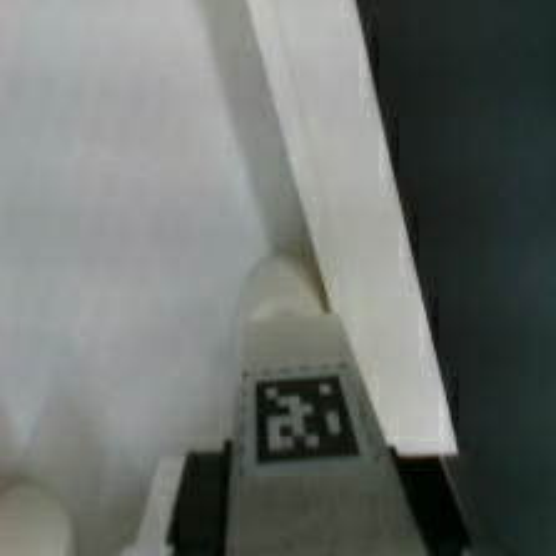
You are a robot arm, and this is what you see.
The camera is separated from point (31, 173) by 14.0 cm.
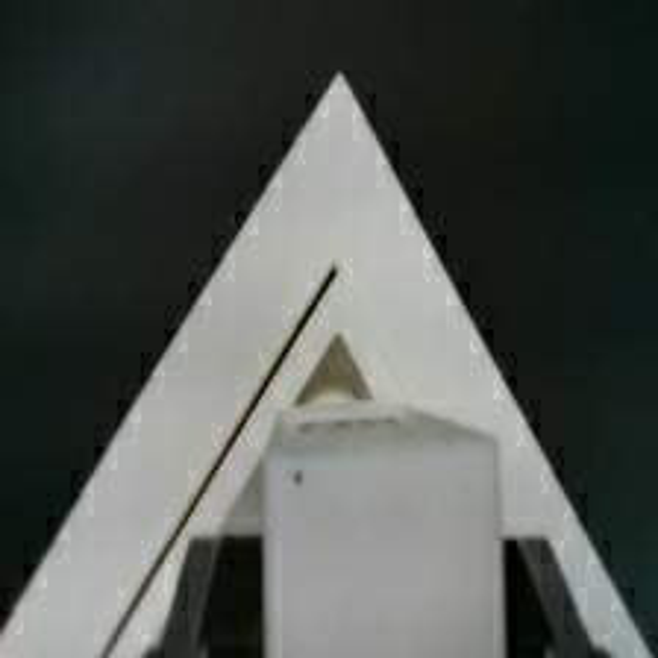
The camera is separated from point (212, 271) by 15.3 cm.
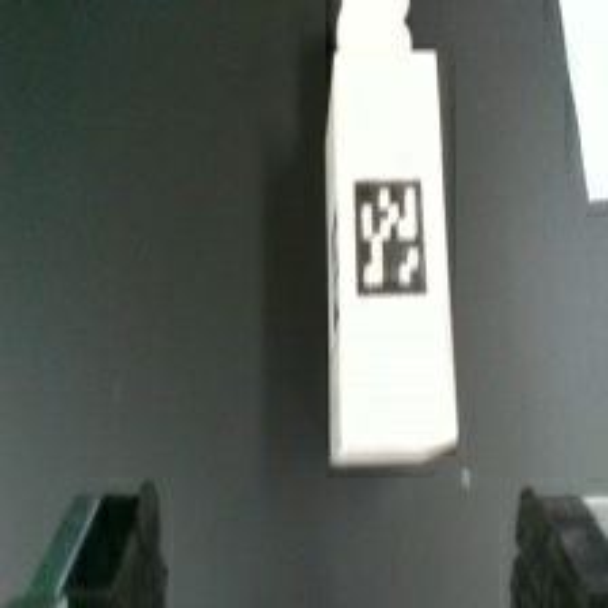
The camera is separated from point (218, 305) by 14.8 cm.
